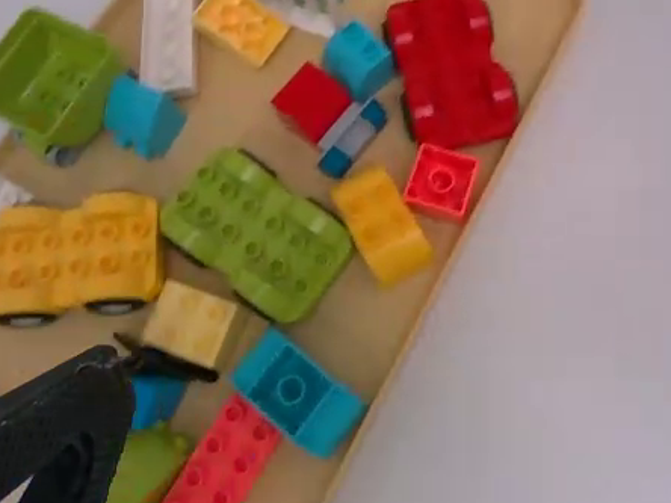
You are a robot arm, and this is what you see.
Input: If the arm swaps the places of the red block located at [218, 476] and the yellow block located at [389, 237], which way does the yellow block located at [389, 237] travel in the image, left or right?
1. right 2. left
Output: 2
Input: If the robot exchanged the positions of the white block located at [166, 65] and the yellow block located at [389, 237], would the white block located at [166, 65] appear on the right or left of the yellow block located at [389, 237]?
1. left 2. right
Output: 2
Input: To centre the white block located at [166, 65] by extending the frame, which side should I extend, left or right?
1. left 2. right
Output: 1
